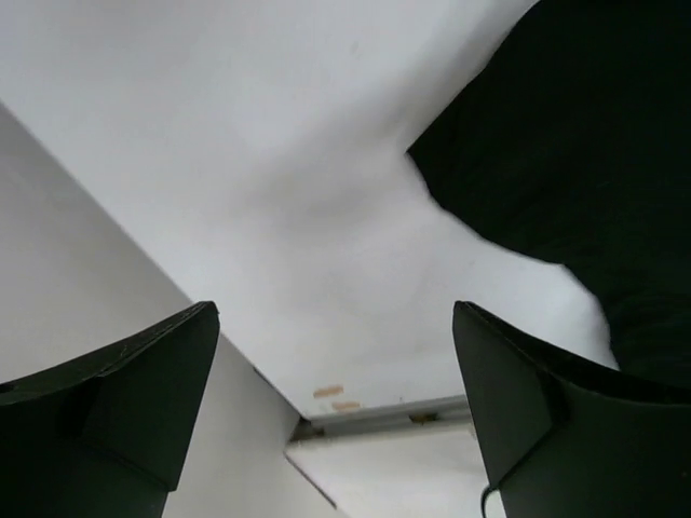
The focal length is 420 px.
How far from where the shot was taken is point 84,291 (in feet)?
0.91

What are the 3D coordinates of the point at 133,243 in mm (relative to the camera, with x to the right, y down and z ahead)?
(-146, -15, 286)

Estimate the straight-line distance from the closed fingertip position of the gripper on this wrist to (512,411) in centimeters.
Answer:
7.1

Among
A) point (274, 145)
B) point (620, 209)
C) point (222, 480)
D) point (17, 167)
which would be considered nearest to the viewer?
point (620, 209)

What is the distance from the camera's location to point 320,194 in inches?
8.45

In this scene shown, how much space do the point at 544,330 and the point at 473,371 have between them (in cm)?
12.1

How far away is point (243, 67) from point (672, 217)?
7.28 inches

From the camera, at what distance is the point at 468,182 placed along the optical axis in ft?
0.59

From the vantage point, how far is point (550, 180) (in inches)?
6.54

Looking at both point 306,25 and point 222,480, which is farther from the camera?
point 222,480

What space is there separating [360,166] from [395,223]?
1.35 inches

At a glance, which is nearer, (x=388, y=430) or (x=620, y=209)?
(x=620, y=209)

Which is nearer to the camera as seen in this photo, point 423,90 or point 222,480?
point 423,90

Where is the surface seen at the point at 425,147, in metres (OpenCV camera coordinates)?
(0.033, -0.050, 0.181)

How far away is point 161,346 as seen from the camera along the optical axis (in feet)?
0.34

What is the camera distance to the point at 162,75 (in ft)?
0.66

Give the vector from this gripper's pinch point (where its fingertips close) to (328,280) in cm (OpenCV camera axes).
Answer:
(-0.6, -0.7, 10.0)

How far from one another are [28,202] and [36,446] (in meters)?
0.27

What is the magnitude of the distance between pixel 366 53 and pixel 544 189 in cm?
9.0

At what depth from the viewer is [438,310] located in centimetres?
23.8

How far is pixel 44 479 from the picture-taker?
65mm

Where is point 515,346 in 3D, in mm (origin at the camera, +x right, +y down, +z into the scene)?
(39, 19, 98)

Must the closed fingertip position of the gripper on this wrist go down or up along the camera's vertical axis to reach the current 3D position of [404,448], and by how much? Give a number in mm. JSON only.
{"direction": "down", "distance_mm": 124}

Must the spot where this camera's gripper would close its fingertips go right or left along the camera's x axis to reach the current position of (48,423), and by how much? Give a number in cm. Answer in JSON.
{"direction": "left", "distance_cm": 4.1}

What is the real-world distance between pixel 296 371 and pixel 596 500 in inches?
10.48

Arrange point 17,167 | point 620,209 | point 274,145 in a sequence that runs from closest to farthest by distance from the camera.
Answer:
1. point 620,209
2. point 274,145
3. point 17,167

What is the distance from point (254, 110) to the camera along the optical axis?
0.20 metres
